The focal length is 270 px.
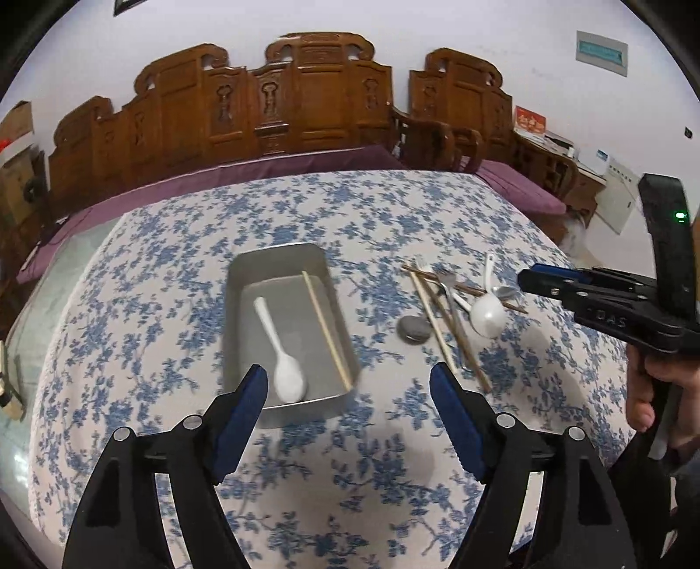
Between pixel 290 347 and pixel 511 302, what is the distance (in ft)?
1.057

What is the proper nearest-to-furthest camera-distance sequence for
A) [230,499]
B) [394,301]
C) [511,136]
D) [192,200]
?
[230,499]
[394,301]
[192,200]
[511,136]

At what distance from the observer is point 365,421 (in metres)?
0.241

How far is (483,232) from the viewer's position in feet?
1.604

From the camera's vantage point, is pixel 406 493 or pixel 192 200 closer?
pixel 406 493

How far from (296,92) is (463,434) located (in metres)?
1.379

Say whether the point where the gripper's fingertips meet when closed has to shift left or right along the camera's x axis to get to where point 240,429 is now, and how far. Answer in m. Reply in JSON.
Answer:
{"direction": "left", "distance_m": 0.040}

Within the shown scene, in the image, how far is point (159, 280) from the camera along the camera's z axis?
36.2cm

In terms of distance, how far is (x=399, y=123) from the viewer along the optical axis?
1047 mm

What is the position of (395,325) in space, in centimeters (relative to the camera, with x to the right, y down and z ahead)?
(5.6, 3.4, 32.3)

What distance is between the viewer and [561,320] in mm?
333

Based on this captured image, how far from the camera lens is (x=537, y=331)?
1.047 ft

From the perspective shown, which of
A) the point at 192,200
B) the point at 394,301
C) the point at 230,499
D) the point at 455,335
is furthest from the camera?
the point at 192,200

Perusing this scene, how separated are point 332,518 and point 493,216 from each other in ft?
2.073

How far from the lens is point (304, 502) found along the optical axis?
0.183 metres

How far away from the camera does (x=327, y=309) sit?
33.3cm

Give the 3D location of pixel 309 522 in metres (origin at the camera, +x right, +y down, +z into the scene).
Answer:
(-0.035, 0.193, 0.170)

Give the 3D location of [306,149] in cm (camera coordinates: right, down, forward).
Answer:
(-20.8, -70.5, 113.5)

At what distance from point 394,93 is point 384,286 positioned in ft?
4.213

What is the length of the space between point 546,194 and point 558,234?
0.776 feet

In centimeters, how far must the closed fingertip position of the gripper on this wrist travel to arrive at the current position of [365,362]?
16.1

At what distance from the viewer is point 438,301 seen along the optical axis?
1.138ft

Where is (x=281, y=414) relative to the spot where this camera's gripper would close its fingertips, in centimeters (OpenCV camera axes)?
(-5.8, 6.4, 7.6)

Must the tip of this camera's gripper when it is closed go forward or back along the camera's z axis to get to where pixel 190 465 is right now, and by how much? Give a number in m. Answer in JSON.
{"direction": "back", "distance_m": 0.075}

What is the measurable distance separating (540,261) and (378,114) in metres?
1.091

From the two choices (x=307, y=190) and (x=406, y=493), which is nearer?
(x=406, y=493)

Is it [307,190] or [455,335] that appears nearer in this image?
[455,335]
